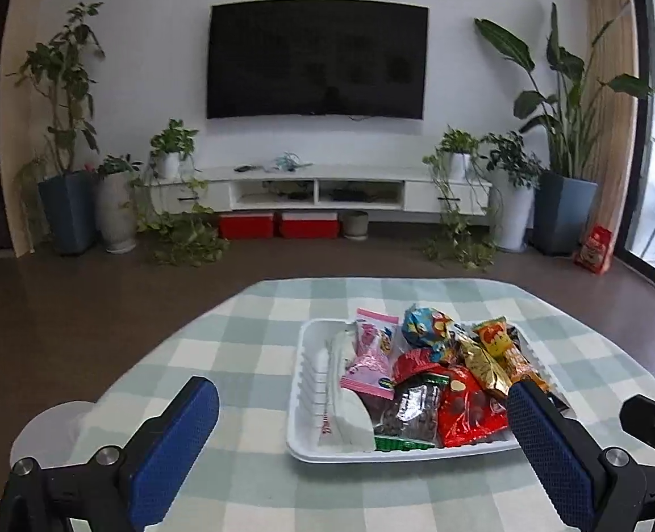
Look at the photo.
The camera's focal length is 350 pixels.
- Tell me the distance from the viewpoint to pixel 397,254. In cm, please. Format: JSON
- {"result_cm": 195.0}
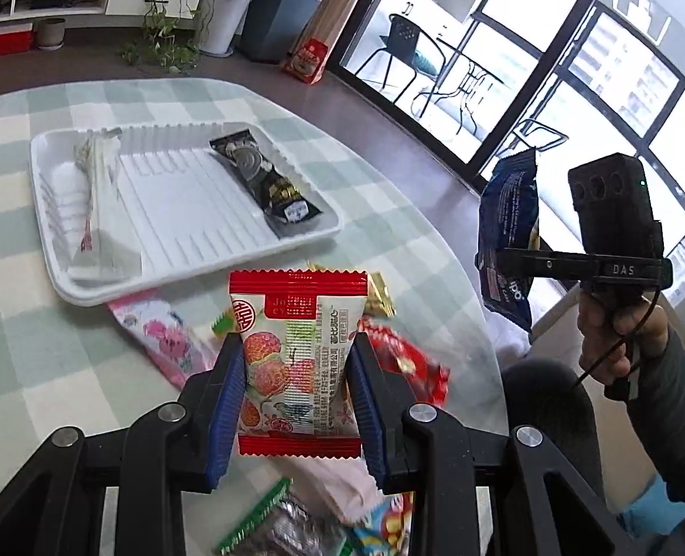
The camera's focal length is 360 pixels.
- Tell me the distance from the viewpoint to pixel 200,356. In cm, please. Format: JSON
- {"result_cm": 21.2}
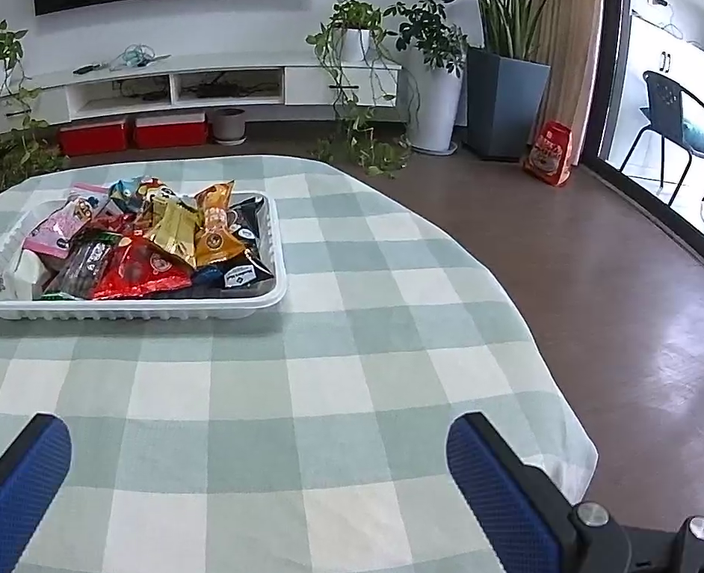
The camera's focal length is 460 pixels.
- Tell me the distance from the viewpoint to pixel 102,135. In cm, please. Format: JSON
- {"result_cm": 183.8}
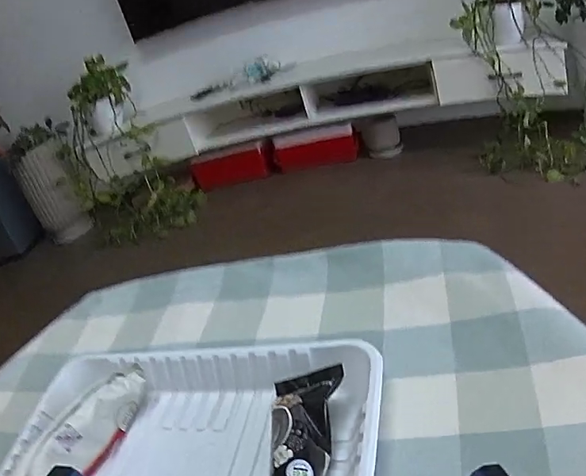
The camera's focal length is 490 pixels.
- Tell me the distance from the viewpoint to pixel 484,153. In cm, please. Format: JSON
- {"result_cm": 176.7}
